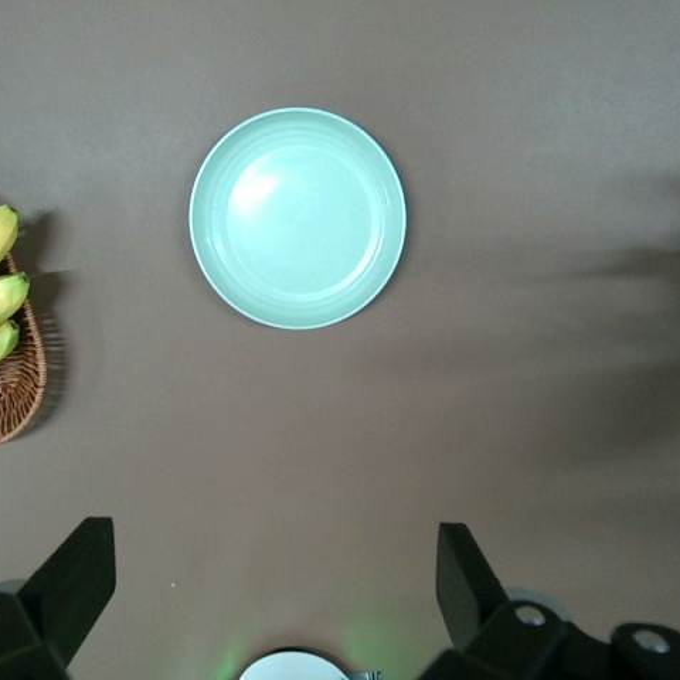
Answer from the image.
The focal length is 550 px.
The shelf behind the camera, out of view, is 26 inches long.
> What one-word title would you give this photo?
Plate
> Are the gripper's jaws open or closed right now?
They are open
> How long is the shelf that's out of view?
26 inches
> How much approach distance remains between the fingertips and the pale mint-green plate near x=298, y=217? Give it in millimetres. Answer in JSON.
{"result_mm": 370}
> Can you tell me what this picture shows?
A robot gripper's dark jaws are spread over a grey-brown surface with a pale mint-green plate, part of a wicker basket holding yellow-green fruit, and a round white object at the bottom edge.
